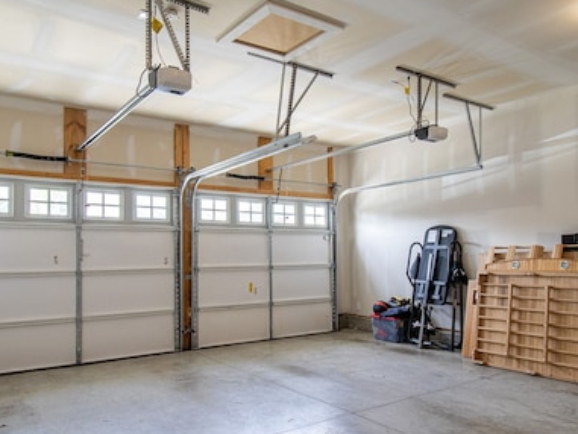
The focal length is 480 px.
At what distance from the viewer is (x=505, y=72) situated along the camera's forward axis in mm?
5257

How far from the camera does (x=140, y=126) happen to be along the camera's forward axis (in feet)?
21.8

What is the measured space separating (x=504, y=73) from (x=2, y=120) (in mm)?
5722

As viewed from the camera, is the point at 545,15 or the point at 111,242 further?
the point at 111,242

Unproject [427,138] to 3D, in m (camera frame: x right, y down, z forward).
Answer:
(1.44, -0.81, 5.16)

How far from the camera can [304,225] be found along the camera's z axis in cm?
823

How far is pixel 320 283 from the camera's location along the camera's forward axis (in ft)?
27.3

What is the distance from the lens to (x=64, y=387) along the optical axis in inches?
191

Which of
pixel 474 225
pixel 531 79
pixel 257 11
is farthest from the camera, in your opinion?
pixel 474 225

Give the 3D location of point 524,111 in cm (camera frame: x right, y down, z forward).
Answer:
(297, -133, 634)

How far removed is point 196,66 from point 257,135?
294 centimetres

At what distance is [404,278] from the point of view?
7.74m

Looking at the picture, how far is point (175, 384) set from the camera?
4972 millimetres

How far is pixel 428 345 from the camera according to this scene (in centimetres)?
696

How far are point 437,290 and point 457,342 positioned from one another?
0.76m

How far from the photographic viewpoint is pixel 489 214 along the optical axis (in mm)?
6675

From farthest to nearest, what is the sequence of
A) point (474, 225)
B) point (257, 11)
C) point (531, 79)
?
point (474, 225)
point (531, 79)
point (257, 11)

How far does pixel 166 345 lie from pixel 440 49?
4.99 meters

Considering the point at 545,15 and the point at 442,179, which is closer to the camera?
the point at 545,15

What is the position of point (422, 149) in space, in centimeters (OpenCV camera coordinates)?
(202, -103, 752)

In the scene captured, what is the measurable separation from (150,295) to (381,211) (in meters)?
4.01

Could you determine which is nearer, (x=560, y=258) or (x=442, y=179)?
(x=560, y=258)

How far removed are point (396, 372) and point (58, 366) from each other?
4.05 m
